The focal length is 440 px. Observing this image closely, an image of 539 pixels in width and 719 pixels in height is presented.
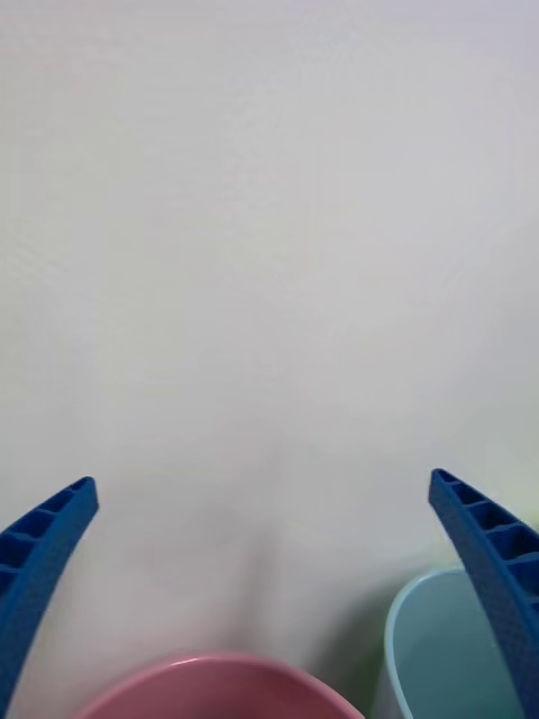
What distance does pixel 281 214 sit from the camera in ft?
0.601

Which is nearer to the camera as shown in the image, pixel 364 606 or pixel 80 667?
pixel 80 667

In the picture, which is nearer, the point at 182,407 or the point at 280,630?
the point at 182,407

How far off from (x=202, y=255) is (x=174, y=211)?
0.063ft

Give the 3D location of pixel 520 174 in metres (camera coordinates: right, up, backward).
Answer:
(0.132, 0.098, -0.229)

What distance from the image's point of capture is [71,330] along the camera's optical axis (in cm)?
16.2

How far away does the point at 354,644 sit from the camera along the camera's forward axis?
0.291 m

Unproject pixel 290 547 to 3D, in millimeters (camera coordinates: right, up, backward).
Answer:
(12, -103, -244)

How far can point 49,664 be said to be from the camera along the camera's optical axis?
20.4cm

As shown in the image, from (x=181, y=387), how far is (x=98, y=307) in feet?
0.151

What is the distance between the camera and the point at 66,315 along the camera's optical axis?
0.161 m

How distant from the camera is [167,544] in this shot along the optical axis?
0.208 metres

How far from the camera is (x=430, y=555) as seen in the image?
0.300m

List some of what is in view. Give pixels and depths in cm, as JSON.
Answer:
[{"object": "light blue bin", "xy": [444, 652], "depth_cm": 29.8}]

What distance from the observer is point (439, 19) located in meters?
0.192

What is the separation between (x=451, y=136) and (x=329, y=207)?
0.073 m

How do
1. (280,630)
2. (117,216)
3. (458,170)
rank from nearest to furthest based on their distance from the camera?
(117,216), (458,170), (280,630)

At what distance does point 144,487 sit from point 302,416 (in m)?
0.080
